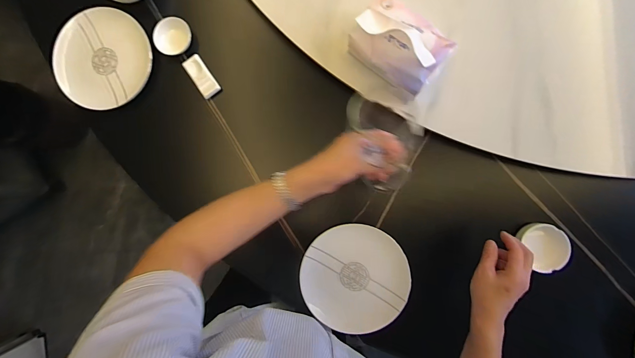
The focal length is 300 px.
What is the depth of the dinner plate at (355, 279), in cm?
56.3
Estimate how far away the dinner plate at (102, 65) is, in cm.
59.9
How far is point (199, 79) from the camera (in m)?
0.59
